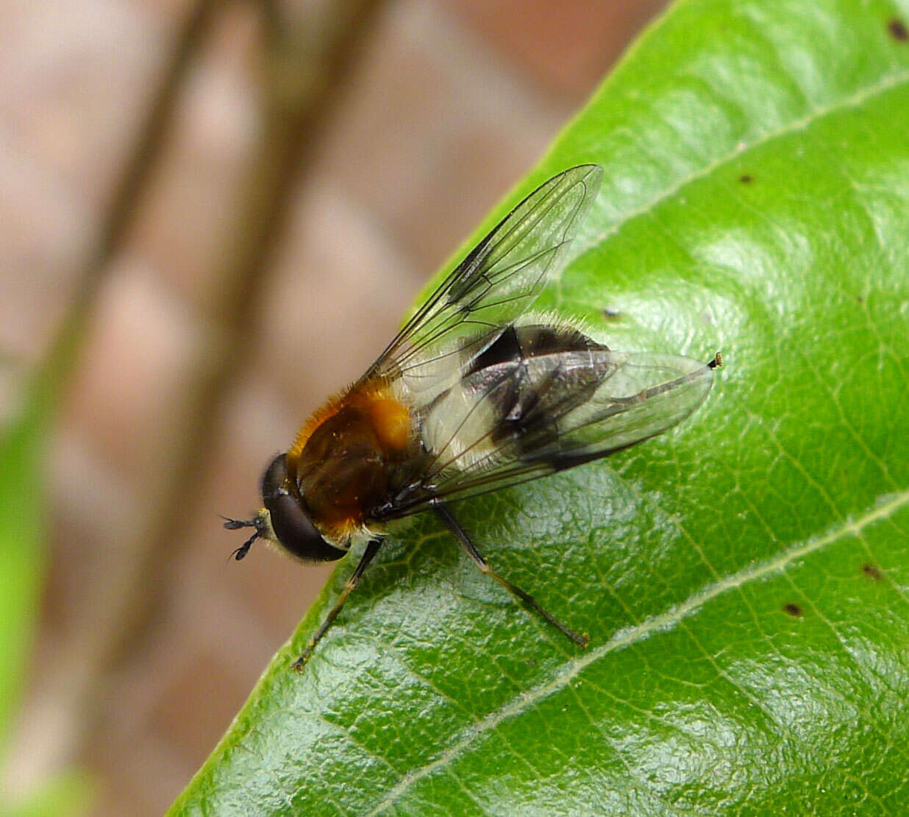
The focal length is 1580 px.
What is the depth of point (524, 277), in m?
0.040
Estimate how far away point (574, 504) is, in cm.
3.6
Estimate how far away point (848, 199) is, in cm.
3.6
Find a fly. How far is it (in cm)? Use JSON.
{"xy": [472, 405], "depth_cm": 4.0}
